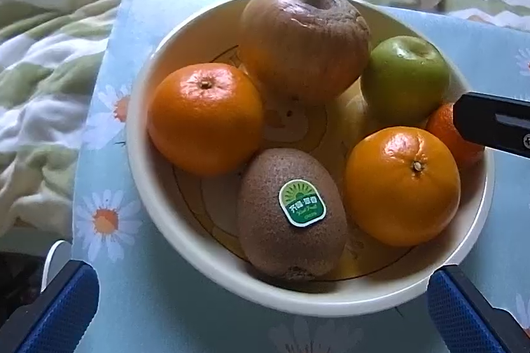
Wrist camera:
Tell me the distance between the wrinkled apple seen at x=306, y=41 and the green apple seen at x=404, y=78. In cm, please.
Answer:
Around 5.8 cm.
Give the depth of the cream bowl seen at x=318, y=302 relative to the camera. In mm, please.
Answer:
About 149 mm.
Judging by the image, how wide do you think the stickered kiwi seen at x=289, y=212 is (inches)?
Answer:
Approximately 1.8 in.
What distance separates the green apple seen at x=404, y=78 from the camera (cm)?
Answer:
That's 19.5 cm.
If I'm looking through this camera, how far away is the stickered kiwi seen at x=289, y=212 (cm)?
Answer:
It's 15.8 cm away.
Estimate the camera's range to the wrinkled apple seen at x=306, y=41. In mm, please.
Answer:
Its depth is about 179 mm.
